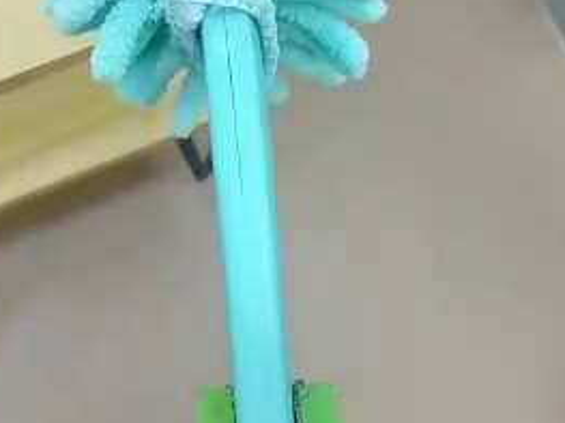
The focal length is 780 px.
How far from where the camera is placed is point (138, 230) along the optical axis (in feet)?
2.110

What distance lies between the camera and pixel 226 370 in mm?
632

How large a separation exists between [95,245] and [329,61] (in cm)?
51.0

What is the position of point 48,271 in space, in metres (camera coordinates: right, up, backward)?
(-0.191, -0.050, -0.620)

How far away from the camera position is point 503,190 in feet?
2.365

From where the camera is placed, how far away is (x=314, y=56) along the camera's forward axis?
15.4 centimetres

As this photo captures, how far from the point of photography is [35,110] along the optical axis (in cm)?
48.3

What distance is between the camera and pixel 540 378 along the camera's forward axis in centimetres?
68.8

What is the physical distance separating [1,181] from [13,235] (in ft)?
0.535

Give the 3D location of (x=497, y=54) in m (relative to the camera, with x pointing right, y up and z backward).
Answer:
(0.216, 0.156, -0.753)

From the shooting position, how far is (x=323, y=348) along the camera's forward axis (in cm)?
65.3

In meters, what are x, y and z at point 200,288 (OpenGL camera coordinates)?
(-0.067, -0.064, -0.643)

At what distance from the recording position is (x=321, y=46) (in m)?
0.150

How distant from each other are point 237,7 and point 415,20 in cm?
65.0

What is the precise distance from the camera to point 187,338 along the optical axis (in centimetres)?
63.2

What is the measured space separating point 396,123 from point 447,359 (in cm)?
21.9

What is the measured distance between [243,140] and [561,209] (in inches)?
26.26
